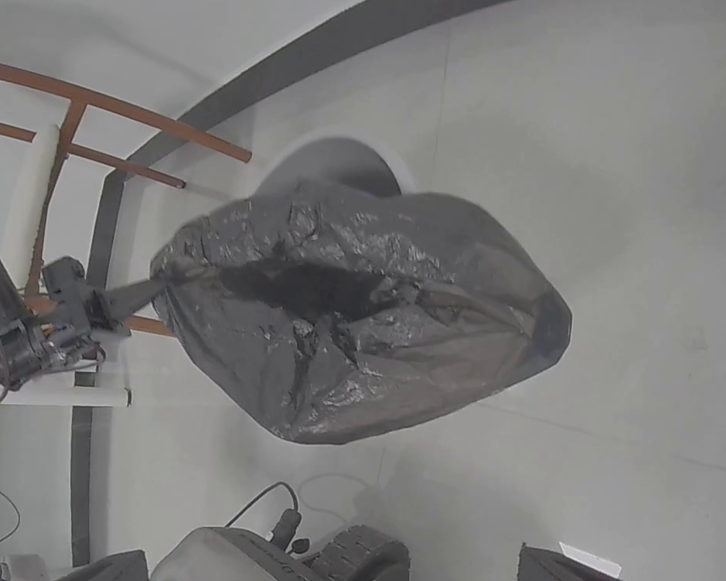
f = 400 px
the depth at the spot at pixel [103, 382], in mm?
About 1331 millimetres from the camera.

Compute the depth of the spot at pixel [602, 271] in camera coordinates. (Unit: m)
Roughly 0.368 metres.

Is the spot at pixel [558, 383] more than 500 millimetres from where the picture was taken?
No

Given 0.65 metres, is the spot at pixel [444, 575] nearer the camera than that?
Yes

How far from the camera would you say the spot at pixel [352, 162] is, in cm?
Looks like 31.0 centimetres.

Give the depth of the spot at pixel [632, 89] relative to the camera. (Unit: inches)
About 14.6 inches from the camera.

